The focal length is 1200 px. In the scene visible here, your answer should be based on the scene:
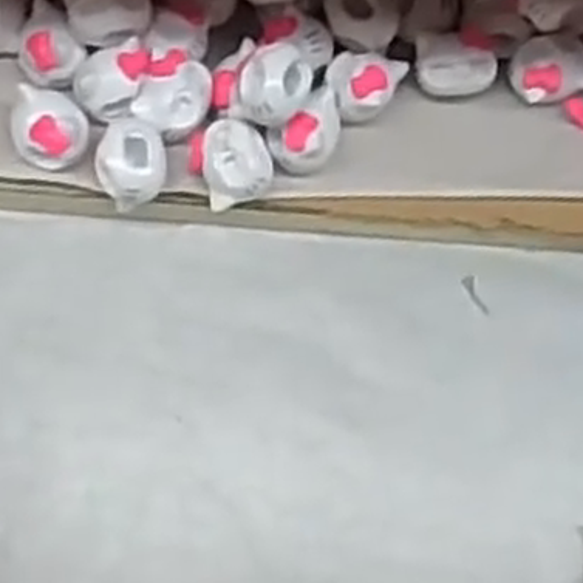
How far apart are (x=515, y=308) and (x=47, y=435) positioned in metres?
0.145

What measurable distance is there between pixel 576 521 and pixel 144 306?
0.137 metres

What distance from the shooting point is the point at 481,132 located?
0.388 m

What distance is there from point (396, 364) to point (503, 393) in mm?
32

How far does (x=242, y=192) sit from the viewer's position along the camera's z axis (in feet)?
1.156

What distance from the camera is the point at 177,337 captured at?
0.358 m

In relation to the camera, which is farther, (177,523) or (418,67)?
(418,67)

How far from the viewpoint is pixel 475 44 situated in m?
0.385

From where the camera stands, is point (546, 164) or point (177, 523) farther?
point (546, 164)

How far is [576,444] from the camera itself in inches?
14.14

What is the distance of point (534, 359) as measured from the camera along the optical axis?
14.49 inches

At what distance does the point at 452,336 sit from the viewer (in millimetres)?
367

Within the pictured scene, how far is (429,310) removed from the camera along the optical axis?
1.213ft

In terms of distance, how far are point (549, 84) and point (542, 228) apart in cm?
4.7

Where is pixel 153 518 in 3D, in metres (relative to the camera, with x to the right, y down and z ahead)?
(-0.038, 0.062, 0.336)

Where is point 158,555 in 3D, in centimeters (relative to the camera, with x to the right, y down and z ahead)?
(-3.6, 7.1, 33.2)

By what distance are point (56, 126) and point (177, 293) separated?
6.2 cm

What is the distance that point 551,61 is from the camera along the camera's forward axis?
1.250ft

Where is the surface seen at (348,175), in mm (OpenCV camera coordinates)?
(18, -36, 376)

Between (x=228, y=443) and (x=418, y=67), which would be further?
(x=418, y=67)

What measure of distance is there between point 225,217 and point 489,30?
0.360 feet
